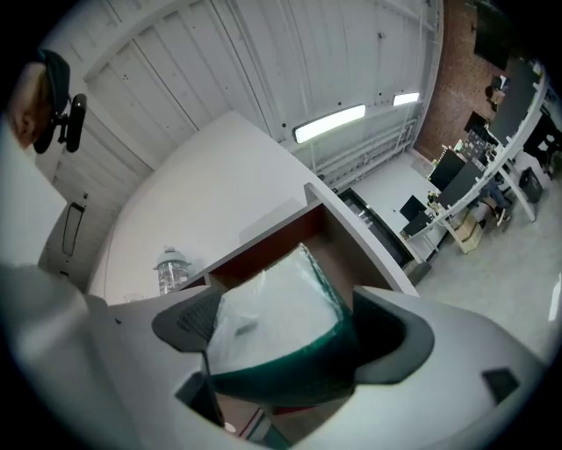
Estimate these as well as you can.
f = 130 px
1. i need the depth for the point at (271, 252)
Tell me briefly.
I'd say 0.27 metres.
2. what depth is the point at (382, 171) at
Tell me briefly.
It's 3.19 metres away.
3. depth from camera for the point at (392, 143)
Tell me briefly.
Around 2.80 metres.
